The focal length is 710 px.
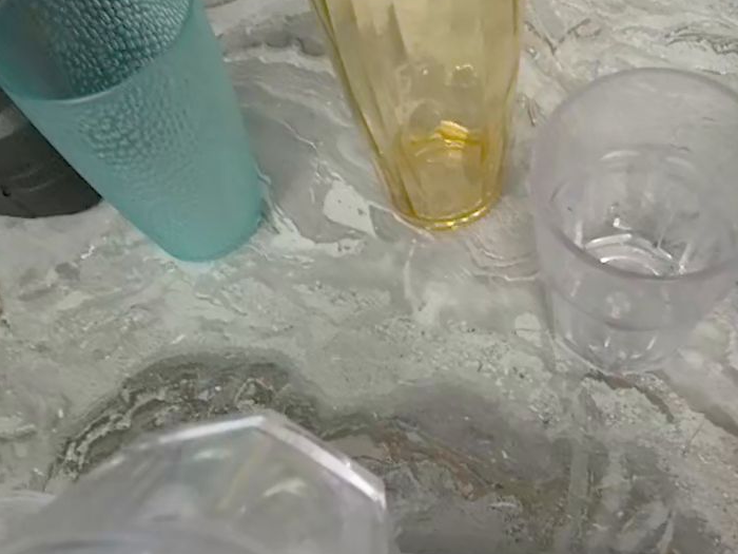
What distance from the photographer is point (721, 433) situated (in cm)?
27.5

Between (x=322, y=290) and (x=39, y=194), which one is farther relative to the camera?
(x=39, y=194)

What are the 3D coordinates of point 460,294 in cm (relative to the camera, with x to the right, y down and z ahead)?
(4.4, 0.9, 33.1)

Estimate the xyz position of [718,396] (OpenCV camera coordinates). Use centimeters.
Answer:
(14.8, 4.7, 28.3)

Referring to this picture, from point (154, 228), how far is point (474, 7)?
0.573 feet

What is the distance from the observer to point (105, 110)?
0.280 m

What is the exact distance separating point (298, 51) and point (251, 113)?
48 mm

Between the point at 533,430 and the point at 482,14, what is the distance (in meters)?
0.151

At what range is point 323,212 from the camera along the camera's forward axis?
371mm

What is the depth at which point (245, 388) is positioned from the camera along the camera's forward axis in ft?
1.069

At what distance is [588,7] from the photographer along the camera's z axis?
41.5 centimetres

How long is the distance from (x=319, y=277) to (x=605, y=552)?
0.177m

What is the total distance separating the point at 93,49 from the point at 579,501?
266 millimetres

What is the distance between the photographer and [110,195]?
32.2 centimetres

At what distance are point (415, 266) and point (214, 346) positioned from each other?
0.331ft

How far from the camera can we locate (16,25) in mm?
304

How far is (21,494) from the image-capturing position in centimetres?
31.8

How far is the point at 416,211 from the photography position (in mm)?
346

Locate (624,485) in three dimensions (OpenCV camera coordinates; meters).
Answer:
(0.104, 0.079, 0.271)

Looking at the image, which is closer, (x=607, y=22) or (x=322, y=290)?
(x=322, y=290)
